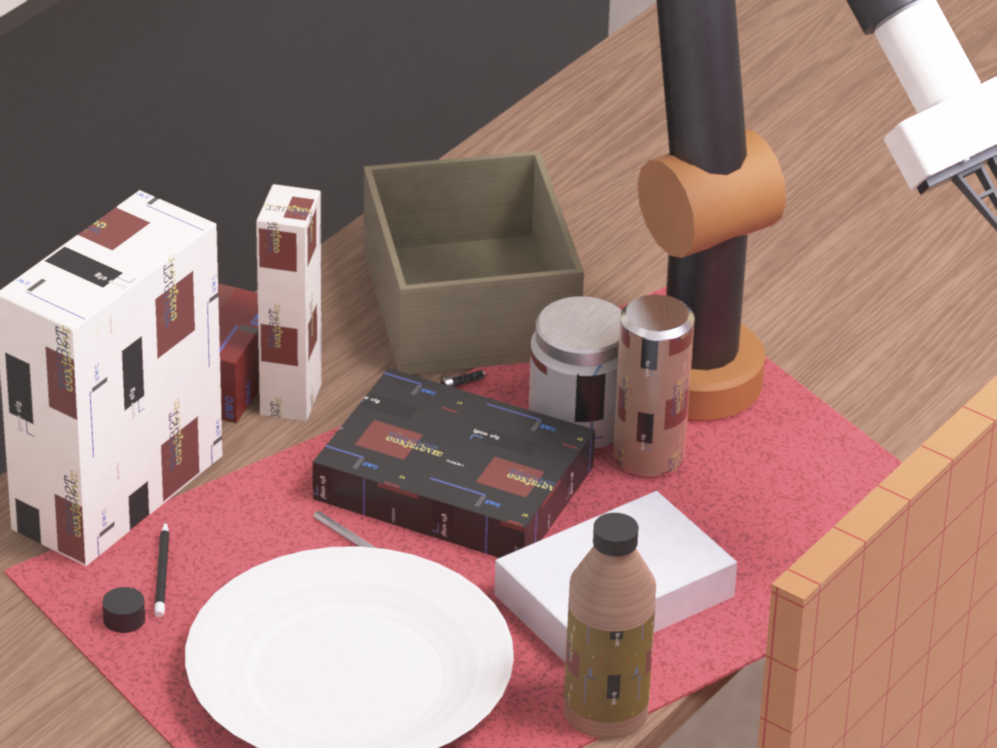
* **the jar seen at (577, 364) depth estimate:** 276 cm.
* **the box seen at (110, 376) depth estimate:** 263 cm.
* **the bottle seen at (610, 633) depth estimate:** 251 cm.
